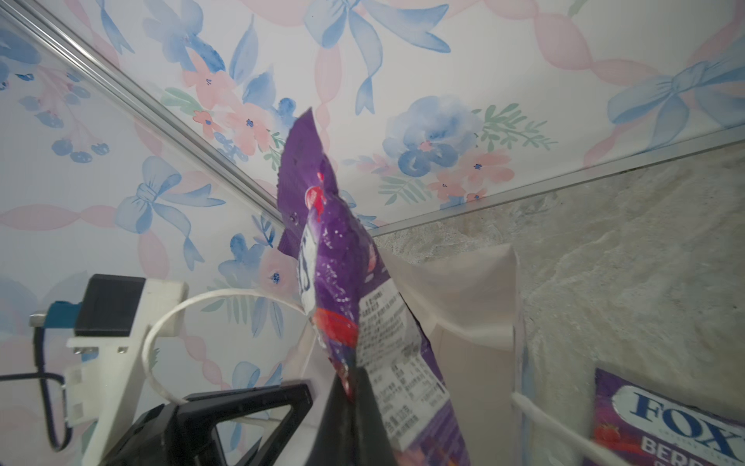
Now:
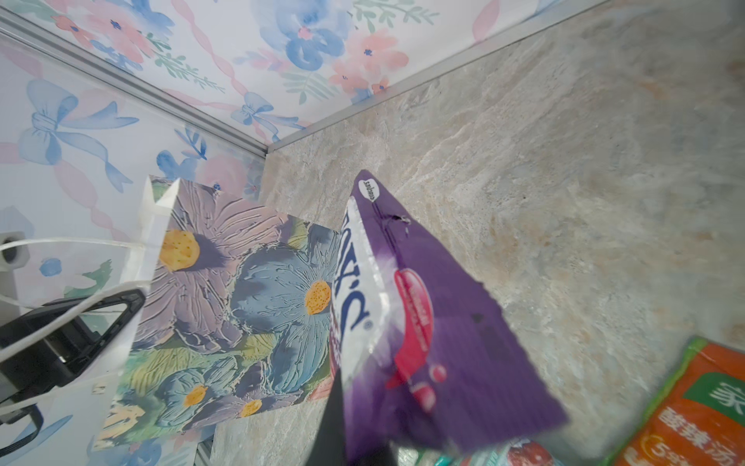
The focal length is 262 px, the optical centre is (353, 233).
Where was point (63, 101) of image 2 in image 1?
[169, 177]
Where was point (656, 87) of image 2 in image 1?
out of view
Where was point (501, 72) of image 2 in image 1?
[634, 189]
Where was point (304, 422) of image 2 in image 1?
out of view
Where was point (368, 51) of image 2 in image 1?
[478, 166]
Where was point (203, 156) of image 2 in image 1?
[270, 244]
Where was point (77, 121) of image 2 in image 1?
[174, 196]
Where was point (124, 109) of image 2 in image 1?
[216, 191]
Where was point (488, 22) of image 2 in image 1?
[600, 153]
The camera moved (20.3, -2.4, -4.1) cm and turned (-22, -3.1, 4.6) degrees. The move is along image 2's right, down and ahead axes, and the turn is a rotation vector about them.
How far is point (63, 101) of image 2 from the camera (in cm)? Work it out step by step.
Match in image 1: (169, 177)
Lens distortion: small
With the camera's turn undone = (169, 177) rotated by (22, 3.1, -4.6) degrees = (154, 79)
Disparity in x = 154 - 63 = 91 px
Pixels from centre = 154 - 353 = -199 px
Depth = (focal length * move right - pixels from centre * move ahead) / disparity = (262 * 20.3 - (-199) * (-4.1)) / 91 = (5318.6 - 815.9) / 91 = 4502.7 / 91 = 49.5 cm
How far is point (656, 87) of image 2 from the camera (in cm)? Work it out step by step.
Match in image 1: out of view, so can't triangulate
Depth ≈ 22.4 cm
